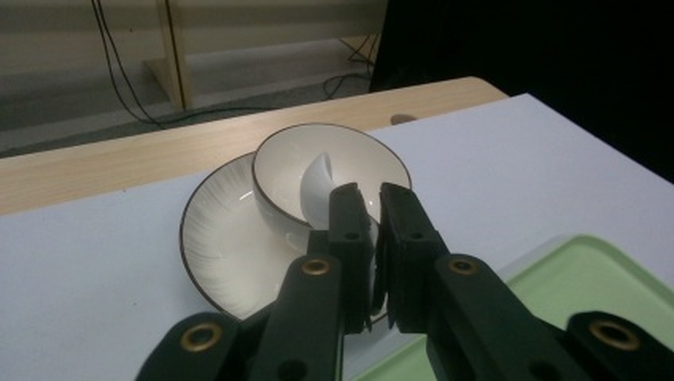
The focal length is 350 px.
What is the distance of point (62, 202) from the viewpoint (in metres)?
0.303

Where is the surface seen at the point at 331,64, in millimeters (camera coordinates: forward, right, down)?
(1916, -34, -704)

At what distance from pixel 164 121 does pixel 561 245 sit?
1.464 meters

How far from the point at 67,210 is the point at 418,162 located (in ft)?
1.084

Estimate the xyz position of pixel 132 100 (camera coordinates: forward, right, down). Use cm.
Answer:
(145.7, -87.1, -38.3)

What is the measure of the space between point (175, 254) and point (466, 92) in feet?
1.679

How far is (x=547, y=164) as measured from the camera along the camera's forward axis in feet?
1.415

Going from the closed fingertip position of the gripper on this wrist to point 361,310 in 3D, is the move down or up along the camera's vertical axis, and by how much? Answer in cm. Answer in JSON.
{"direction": "down", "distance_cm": 2.1}

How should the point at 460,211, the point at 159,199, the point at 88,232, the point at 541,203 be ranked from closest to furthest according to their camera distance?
the point at 88,232, the point at 159,199, the point at 460,211, the point at 541,203

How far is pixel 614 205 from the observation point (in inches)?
15.59

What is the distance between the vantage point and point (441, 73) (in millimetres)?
1265

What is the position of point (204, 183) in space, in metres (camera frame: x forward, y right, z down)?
(0.274, -0.106, -0.006)

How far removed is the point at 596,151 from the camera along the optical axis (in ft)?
1.550

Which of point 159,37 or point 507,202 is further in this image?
point 159,37

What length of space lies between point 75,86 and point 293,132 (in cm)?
164.3

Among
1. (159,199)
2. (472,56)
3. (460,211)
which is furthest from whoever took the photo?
(472,56)

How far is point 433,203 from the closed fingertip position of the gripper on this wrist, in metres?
0.247

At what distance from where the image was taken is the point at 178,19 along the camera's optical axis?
121.9 cm

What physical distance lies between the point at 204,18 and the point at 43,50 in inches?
19.85

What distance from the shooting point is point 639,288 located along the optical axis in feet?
1.028

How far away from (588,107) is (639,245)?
0.592 m

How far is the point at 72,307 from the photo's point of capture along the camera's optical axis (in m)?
0.221

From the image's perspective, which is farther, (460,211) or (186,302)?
(460,211)

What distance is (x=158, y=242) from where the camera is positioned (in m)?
0.265

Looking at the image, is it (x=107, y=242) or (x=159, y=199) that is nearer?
(x=107, y=242)

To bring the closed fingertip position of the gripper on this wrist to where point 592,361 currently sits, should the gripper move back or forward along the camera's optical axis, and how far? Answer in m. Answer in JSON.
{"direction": "back", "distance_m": 0.060}

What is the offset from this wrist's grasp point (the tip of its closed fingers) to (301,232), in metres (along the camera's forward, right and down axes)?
(0.099, -0.032, 0.018)
